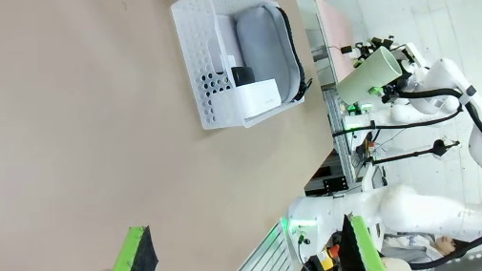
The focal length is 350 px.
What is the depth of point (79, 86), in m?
0.334
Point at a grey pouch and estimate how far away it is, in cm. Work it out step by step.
Position in the image: (261, 49)
Endpoints: (255, 6), (284, 103)
Size in pixels = √((284 - 255)² + (103 - 6)²) = 101 px
True size ≈ 19.0 cm
Depth = focal length · true size / size in pixels = 350 · 19.0 / 101 = 65.8 cm
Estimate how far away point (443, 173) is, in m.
2.594
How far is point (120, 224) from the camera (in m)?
0.345
